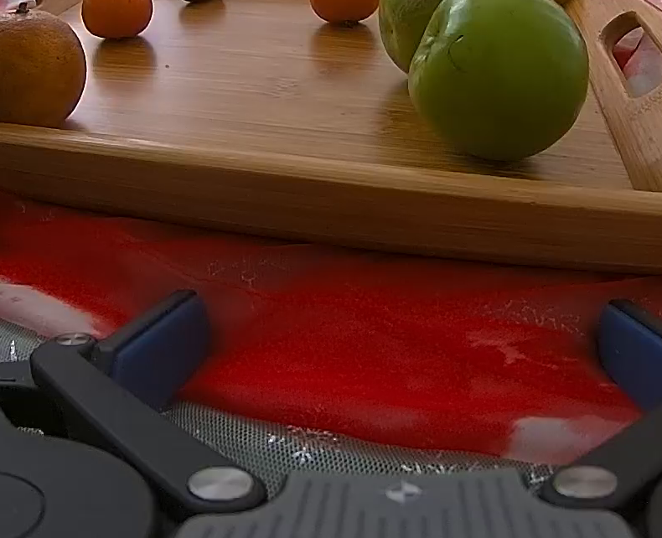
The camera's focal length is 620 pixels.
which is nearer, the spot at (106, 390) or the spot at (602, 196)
spot at (106, 390)
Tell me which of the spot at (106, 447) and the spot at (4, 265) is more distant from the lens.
spot at (4, 265)
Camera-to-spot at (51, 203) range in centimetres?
19.1
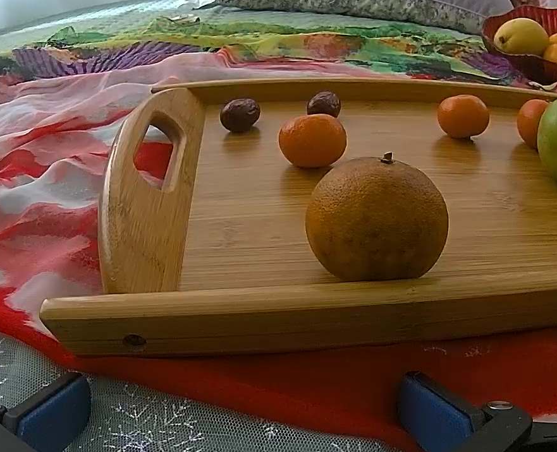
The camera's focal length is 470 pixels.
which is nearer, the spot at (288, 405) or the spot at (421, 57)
spot at (288, 405)
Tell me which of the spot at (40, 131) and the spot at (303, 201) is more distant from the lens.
spot at (40, 131)
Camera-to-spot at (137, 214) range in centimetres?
18.8
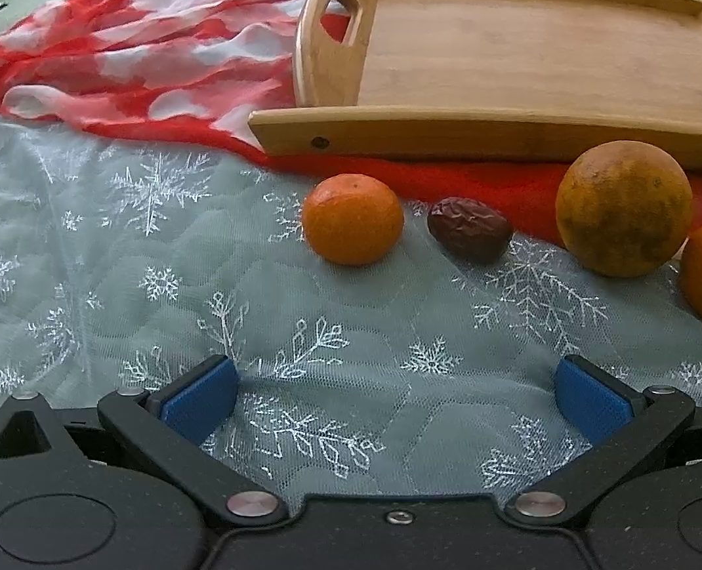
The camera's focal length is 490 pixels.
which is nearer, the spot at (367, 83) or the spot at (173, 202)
spot at (173, 202)
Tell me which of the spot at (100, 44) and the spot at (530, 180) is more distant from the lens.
spot at (100, 44)
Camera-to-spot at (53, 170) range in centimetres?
23.5
